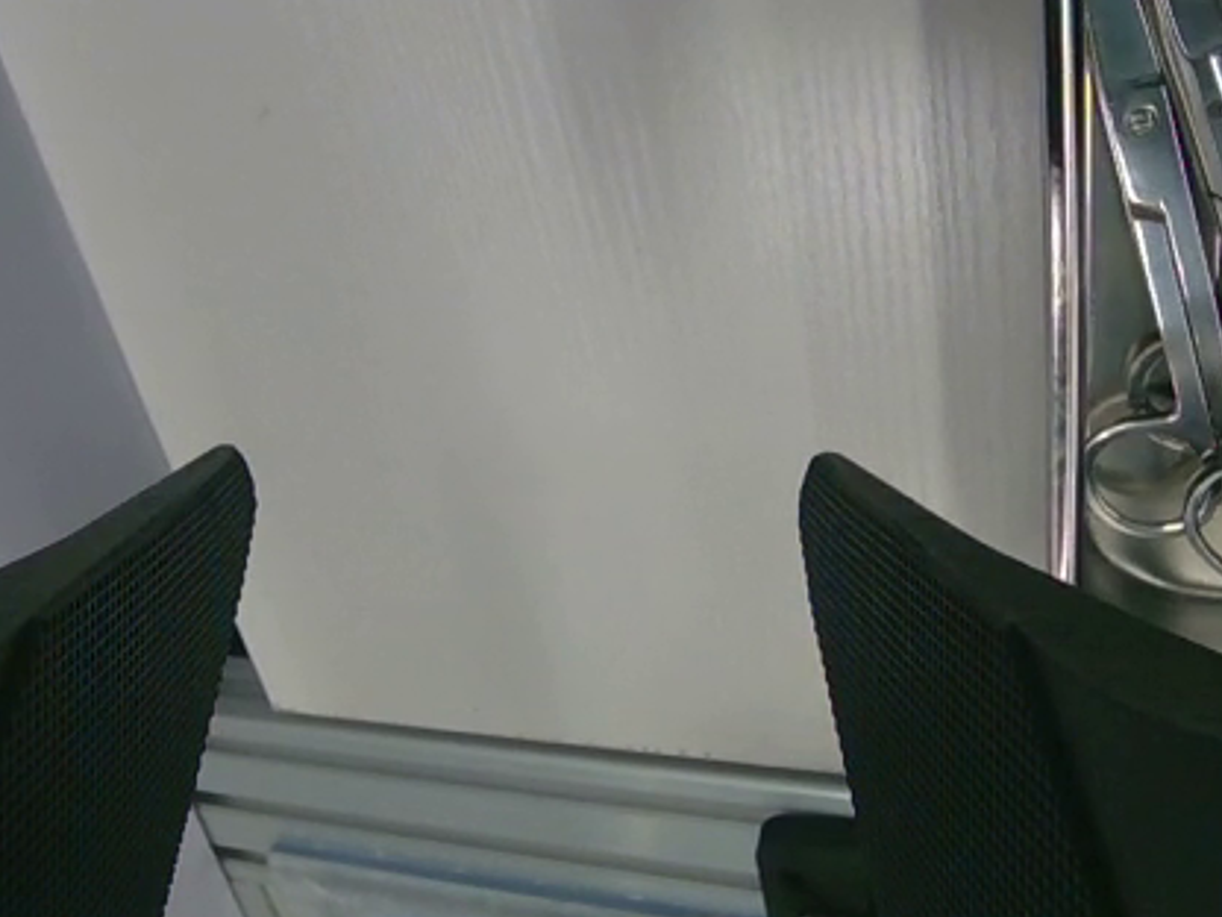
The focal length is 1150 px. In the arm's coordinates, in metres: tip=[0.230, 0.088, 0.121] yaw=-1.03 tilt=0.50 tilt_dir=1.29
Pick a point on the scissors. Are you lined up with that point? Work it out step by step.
Scissors: at (1164, 42)
Where the gripper would land: (719, 170)
Error right in the picture ≈ 0.077 m
Error up in the picture ≈ 0.037 m
Picture right, in the arm's axes = (cos(yaw), sin(yaw)) = (cos(-1.03), sin(-1.03)) = (0.515, -0.857)
Picture up, in the arm's axes = (-sin(yaw), cos(yaw)) = (0.857, 0.515)
Move = error right × picture right + error up × picture up = 0.077 × (0.515, -0.857) + 0.037 × (0.857, 0.515) = (0.071, -0.047) m
New position = tip + move = (0.230, 0.088) + (0.071, -0.047) = (0.301, 0.041) m
Distance to move = √(0.071² + (-0.047)²) = 0.085 m
Lined up (within 0.02 m)? 0.085 ≥ 0.02, so no
